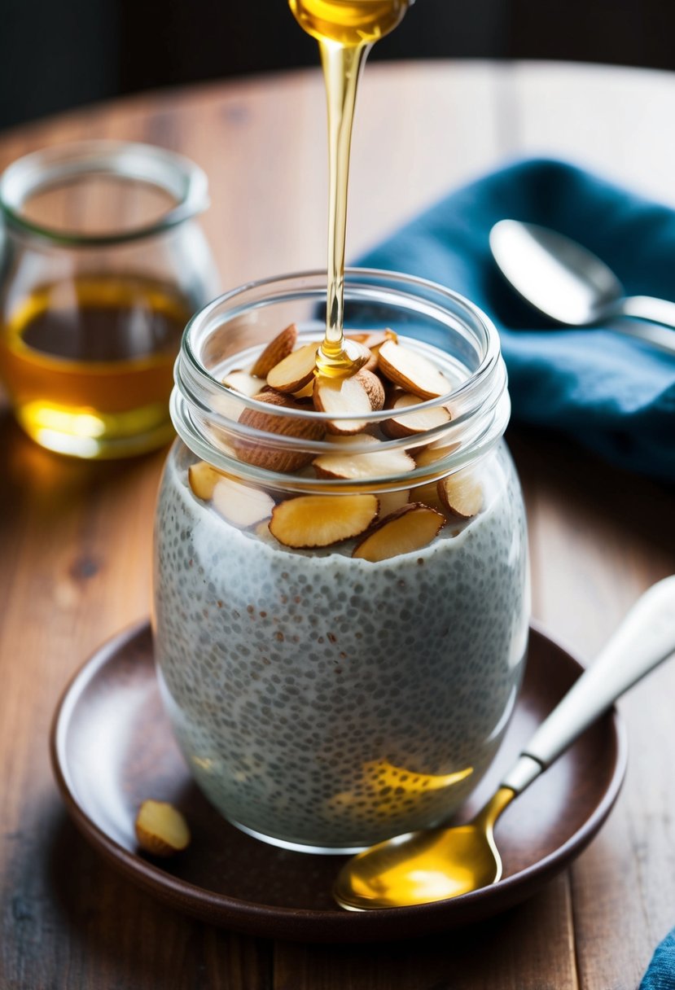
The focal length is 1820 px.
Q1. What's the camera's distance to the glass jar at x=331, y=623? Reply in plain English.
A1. The glass jar at x=331, y=623 sits about 367 mm away.

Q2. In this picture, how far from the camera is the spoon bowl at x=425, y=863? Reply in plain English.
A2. Maybe 399 mm.

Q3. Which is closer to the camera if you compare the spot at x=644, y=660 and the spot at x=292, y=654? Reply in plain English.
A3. The spot at x=292, y=654 is nearer.

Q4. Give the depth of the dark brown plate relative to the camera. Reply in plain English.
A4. I'd estimate 401 mm.

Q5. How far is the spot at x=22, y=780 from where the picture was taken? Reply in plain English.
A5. Around 435 mm.

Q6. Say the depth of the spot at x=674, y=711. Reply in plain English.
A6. Roughly 458 mm from the viewpoint.

